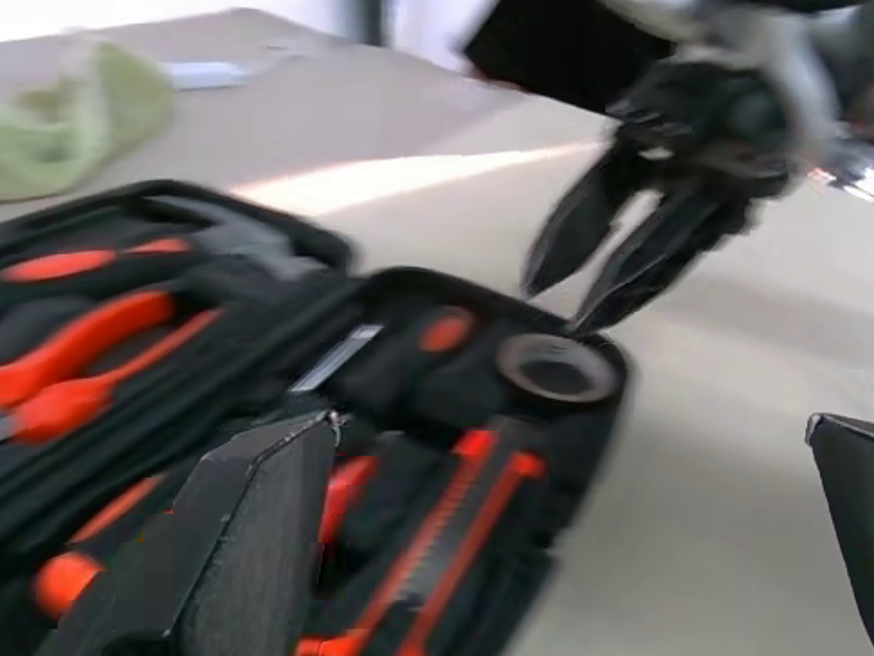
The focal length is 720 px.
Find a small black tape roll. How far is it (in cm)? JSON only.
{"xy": [559, 368], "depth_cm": 29.8}
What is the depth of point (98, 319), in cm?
25.0
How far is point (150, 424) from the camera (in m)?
0.220
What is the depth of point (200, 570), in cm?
6.2
